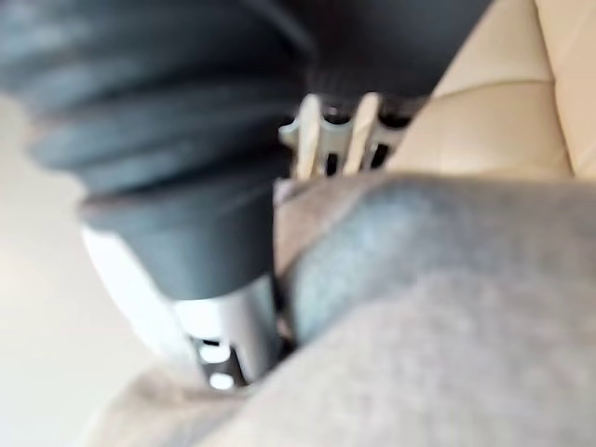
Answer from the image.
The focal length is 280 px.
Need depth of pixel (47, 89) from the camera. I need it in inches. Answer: Approx. 1.6 inches.
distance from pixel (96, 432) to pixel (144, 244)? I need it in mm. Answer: Approx. 85 millimeters.
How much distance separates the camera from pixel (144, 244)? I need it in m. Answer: Approx. 0.053 meters.
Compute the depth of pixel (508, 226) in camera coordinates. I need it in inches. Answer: Approx. 2.0 inches.
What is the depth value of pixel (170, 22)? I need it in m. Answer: Approx. 0.035 meters.
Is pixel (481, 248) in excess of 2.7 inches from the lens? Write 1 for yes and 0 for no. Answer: 0
